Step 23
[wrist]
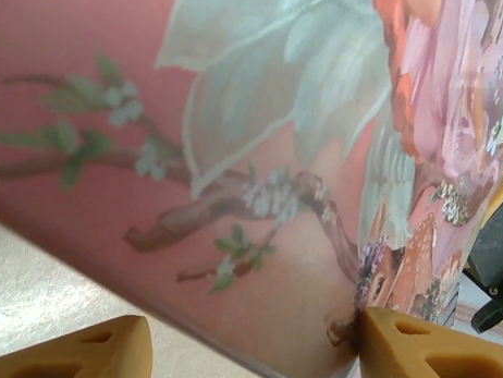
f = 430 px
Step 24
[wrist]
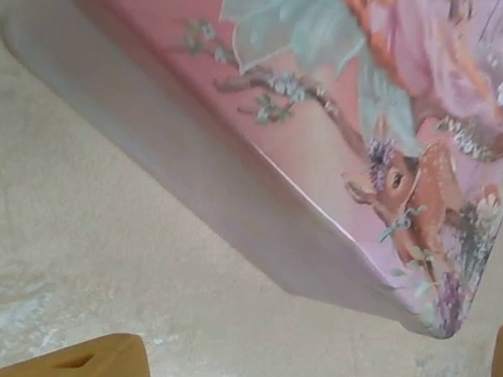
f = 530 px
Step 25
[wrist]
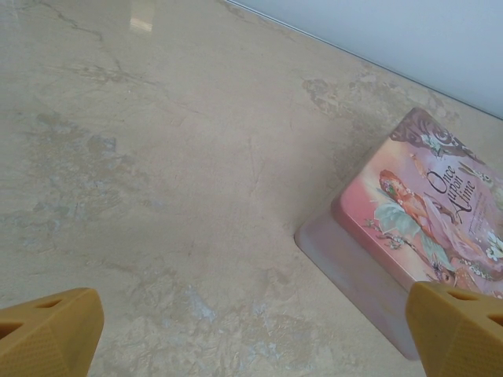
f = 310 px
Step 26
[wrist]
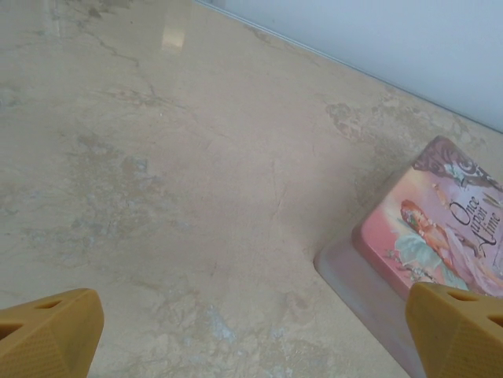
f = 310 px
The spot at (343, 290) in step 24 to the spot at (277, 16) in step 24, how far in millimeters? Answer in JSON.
{"value_mm": 108}
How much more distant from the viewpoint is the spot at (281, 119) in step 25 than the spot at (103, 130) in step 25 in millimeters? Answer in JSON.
{"value_mm": 111}
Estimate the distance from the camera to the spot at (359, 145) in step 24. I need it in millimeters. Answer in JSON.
{"value_mm": 159}
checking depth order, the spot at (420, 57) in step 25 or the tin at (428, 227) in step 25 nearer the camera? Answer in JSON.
{"value": "tin at (428, 227) in step 25"}
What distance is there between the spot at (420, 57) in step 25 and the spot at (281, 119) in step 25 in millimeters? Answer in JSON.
{"value_mm": 481}
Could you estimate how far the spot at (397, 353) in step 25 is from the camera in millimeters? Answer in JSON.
{"value_mm": 302}
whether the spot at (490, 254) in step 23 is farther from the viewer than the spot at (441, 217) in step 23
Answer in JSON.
{"value": true}
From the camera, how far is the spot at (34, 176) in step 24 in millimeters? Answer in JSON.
{"value_mm": 189}
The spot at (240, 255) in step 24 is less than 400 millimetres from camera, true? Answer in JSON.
{"value": true}
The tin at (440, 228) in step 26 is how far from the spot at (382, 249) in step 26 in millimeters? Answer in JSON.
{"value_mm": 87}
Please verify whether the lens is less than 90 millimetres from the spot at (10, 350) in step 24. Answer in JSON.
{"value": false}
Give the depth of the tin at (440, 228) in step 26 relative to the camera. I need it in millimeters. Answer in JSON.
{"value_mm": 300}
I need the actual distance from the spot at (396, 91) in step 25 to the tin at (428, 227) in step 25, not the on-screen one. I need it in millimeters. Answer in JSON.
{"value_mm": 388}
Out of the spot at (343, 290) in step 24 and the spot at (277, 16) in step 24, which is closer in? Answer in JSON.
{"value": "spot at (277, 16) in step 24"}
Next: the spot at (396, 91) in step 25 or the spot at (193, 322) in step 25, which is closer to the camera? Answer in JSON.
{"value": "spot at (193, 322) in step 25"}
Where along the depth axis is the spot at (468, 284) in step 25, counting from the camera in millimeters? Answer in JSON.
{"value_mm": 264}
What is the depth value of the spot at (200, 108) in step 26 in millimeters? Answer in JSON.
{"value_mm": 389}
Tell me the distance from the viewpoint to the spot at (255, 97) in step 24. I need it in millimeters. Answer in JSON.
{"value_mm": 136}
